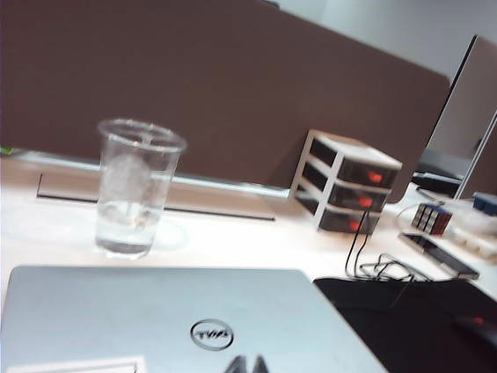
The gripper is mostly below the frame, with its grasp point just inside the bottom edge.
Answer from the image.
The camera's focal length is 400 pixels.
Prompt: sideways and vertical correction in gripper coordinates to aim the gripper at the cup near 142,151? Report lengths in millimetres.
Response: 147 millimetres to the left; 68 millimetres down

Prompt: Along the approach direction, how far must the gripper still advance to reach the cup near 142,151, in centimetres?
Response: 32.9 centimetres

